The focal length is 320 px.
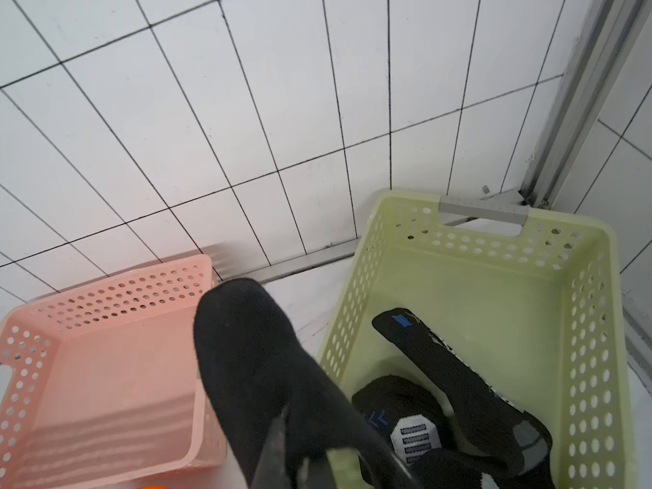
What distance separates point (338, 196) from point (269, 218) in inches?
3.63

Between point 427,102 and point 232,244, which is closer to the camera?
point 427,102

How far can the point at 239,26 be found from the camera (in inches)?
10.20

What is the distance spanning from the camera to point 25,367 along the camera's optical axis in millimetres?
379

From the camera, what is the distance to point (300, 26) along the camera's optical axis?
271 millimetres

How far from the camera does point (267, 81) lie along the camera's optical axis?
0.295 metres

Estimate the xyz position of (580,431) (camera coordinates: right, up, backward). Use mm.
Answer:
(194, -135, -267)

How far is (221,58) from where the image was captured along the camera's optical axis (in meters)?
0.271

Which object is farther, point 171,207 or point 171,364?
point 171,364

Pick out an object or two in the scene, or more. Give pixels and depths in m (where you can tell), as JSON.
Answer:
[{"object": "green basket", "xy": [469, 271], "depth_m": 0.399}, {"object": "black sock", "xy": [260, 361]}]

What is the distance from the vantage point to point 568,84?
0.365m

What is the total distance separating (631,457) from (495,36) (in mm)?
321

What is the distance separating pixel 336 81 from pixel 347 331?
23.1 centimetres

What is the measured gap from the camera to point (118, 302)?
16.11 inches

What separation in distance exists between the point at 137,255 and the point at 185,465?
0.843 feet

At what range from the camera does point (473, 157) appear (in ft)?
1.361

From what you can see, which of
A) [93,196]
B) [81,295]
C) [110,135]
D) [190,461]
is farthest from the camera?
[81,295]

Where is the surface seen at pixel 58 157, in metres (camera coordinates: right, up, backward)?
(-0.264, 0.080, -0.291)
